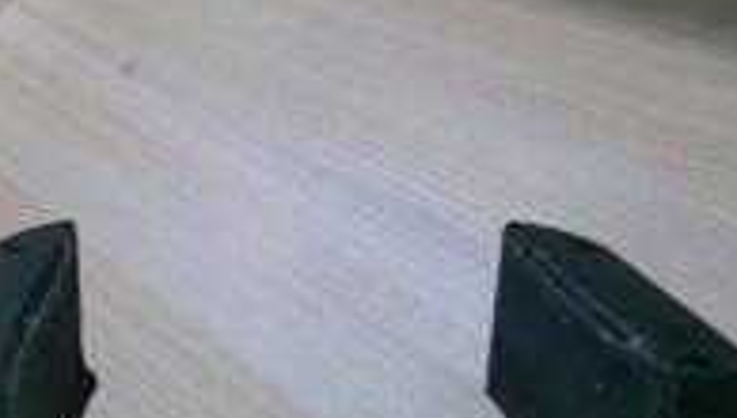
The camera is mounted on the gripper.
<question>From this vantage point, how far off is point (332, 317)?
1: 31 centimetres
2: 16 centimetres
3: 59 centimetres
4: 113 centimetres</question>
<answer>2</answer>
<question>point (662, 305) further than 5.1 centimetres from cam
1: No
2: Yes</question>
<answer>2</answer>
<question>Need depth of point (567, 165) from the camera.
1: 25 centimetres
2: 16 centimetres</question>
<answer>2</answer>
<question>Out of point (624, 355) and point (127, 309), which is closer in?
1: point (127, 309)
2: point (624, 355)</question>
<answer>2</answer>
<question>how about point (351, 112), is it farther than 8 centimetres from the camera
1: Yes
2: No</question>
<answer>1</answer>
